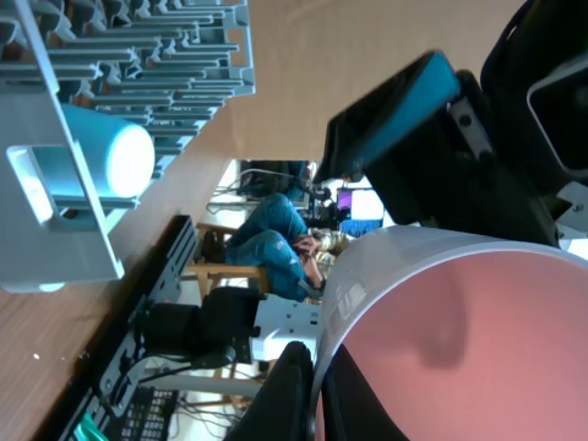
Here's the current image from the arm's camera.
Estimate how far pixel x=75, y=196 lies from pixel x=322, y=342 in the physical scene.
9.9 inches.
Which is closer: pixel x=322, y=342, pixel x=75, y=196?
Pixel x=322, y=342.
how far away is pixel x=542, y=146 from the camera in this shot
6.6 inches.
which of pixel x=201, y=32 and pixel x=67, y=229 does the camera see from farther away
Pixel x=201, y=32.
Roughly how much farther back than pixel x=419, y=325 is pixel x=61, y=74?
5.9 inches.
What's the distance between pixel x=542, y=146 and pixel x=201, y=32?
23.2 inches.
